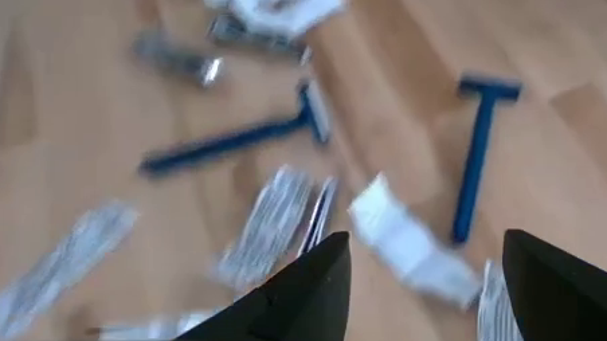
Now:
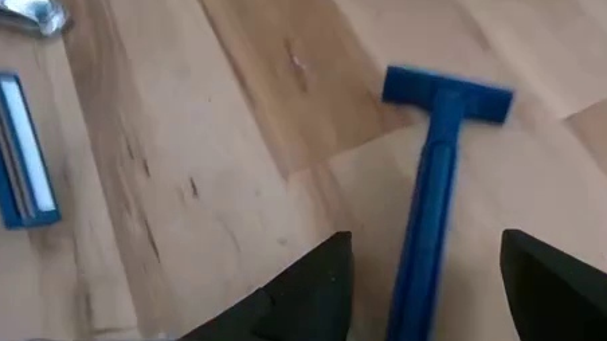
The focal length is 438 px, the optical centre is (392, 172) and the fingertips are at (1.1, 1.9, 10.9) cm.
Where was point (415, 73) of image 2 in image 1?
[471, 82]
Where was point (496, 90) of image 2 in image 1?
[511, 88]
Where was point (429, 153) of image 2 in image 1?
[478, 125]
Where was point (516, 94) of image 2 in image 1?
[524, 88]
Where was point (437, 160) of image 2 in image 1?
[481, 128]
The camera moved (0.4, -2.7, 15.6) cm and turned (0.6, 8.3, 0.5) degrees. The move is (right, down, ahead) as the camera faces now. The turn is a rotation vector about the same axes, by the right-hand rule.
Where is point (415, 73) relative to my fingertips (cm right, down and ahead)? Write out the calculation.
Match in image 1: (471, 82)
Lens distortion: small, but the point shifts too little to triangulate reliably
Depth by eye ≈ 13.4 cm
Right of the camera = (x - centre x) · depth / focal length = (415 - 392) · 13.4 / 438 = 0.7 cm
Down from the camera = (y - centre y) · depth / focal length = (73 - 172) · 13.4 / 438 = -3.0 cm
From the fingertips = (right, down, depth) - fingertips = (0.7, -3.0, 13.4) - (1.1, 1.9, 10.9) = (-0.4, -4.9, 2.5) cm
Is that point where the fingertips would close? no
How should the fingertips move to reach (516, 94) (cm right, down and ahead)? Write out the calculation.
Match in image 1: (524, 88)
Lens distortion: small
Corrected for the turn = (524, 88) rotated by (-0.6, -8.3, -0.5) degrees = (456, 95)
Shift in x = 456 - 516 = -60 px
Pixels from centre = 456 - 392 = 64 px
Depth = (focal length · move right - pixels from centre · move ahead) / shift = (438 · 0.4 - 64 · 15.6) / (-60) = (175.2 - 998.4) / (-60) = -823.2 / (-60) = 13.7 cm
Right of the camera = (x - centre x) · depth / focal length = (516 - 392) · 13.7 / 438 = 3.9 cm
Down from the camera = (y - centre y) · depth / focal length = (94 - 172) · 13.7 / 438 = -2.4 cm
From the fingertips = (right, down, depth) - fingertips = (3.9, -2.4, 13.7) - (1.1, 1.9, 10.9) = (2.8, -4.3, 2.8) cm
Is that point where the fingertips would close? no
